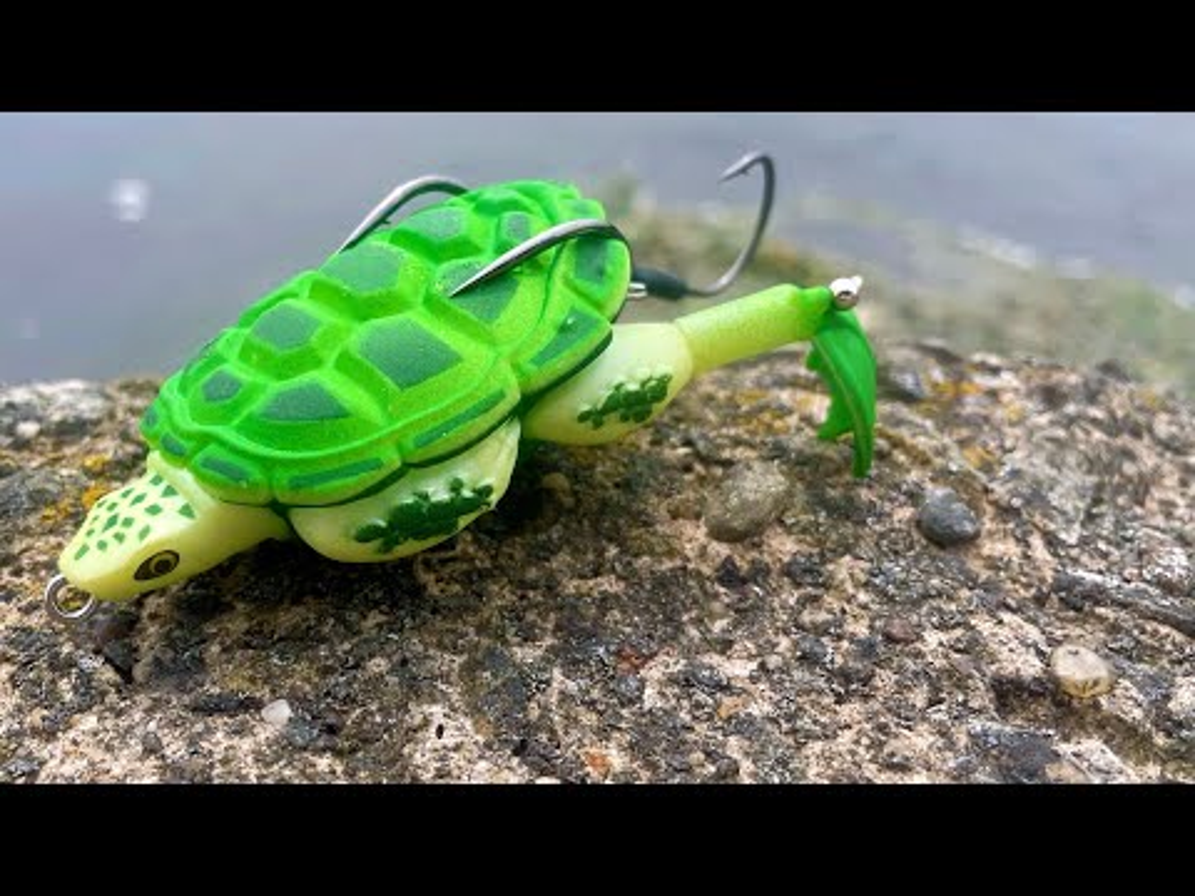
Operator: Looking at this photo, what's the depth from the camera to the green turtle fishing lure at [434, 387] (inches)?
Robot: I'd estimate 7.8 in.
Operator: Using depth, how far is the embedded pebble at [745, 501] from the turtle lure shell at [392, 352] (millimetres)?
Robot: About 48 mm.
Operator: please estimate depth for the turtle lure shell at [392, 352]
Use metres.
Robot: It's roughly 0.198 m from the lens.
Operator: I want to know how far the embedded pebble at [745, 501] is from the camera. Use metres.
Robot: It's roughly 0.221 m from the lens.
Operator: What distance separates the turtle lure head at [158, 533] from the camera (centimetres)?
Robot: That's 19.8 cm.
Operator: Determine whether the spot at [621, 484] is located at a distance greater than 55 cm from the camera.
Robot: No
